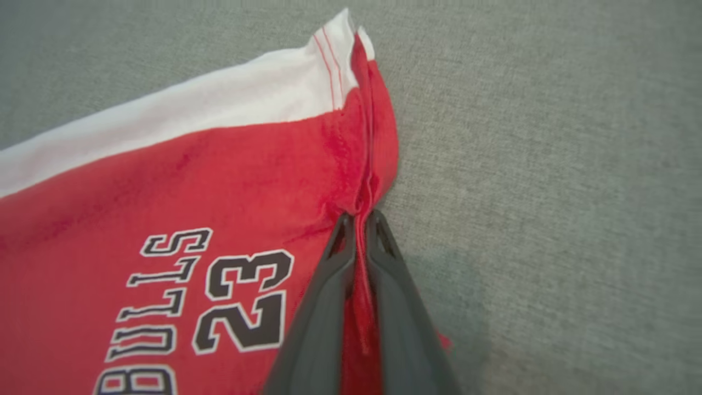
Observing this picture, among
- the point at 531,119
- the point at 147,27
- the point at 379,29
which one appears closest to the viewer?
the point at 531,119

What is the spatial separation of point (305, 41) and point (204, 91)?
55 mm

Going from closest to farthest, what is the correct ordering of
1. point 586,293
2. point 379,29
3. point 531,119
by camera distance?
1. point 586,293
2. point 531,119
3. point 379,29

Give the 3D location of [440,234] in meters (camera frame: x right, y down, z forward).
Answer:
(0.032, 0.014, 0.096)

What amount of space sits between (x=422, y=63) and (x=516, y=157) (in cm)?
5.8

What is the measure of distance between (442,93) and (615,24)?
0.09 meters

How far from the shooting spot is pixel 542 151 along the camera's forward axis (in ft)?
0.33

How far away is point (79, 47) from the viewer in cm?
17.0

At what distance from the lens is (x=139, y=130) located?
0.12 m

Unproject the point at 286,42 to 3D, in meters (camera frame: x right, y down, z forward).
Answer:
(-0.034, -0.079, 0.138)

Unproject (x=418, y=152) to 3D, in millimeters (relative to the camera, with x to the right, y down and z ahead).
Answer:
(27, -17, 107)

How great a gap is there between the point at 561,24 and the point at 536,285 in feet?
0.38

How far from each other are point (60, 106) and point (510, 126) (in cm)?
24.5

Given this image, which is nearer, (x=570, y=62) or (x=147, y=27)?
(x=570, y=62)

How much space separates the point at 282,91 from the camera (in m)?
0.12

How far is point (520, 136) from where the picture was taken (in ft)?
0.34

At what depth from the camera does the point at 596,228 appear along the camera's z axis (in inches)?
3.49

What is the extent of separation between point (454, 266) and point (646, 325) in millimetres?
60

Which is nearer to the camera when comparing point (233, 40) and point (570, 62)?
point (570, 62)

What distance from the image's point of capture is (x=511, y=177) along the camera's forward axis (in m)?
0.10

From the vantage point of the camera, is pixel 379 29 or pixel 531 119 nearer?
pixel 531 119

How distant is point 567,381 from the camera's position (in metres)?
0.08

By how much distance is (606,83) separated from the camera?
0.343ft
